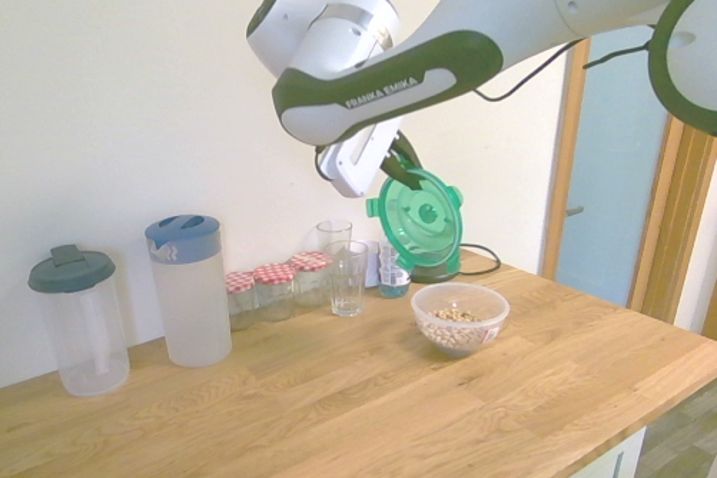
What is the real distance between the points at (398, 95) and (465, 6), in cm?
9.4
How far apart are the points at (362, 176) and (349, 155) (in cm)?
3.6
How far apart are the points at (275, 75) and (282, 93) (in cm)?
11.4
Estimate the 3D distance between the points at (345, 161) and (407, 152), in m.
0.126
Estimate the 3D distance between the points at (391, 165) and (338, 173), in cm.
12.1
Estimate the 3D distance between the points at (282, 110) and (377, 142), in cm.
21.9
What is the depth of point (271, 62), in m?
0.680
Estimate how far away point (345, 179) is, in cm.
76.2
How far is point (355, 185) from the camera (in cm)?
77.2
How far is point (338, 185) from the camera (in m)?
0.780
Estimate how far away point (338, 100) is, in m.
0.559
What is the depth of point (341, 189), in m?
0.788
